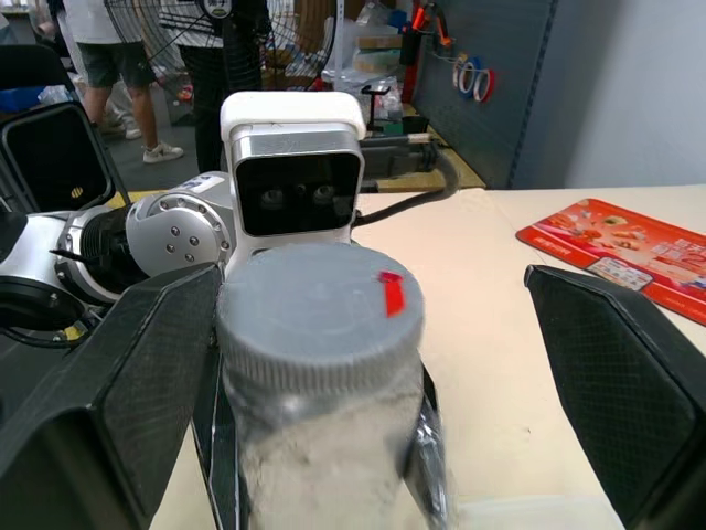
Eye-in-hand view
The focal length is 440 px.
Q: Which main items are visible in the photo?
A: The photo shows a lidded container, black gripper fingers, a white and silver robotic arm, a red printed sheet, rolls of tape, a fan and people in the background.
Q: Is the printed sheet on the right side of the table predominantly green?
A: No, it is not.
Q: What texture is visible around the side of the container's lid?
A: The side of the lid has fine vertical ridges.
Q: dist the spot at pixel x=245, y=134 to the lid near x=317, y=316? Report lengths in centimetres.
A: 8 centimetres.
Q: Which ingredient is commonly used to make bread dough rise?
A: Yeast.
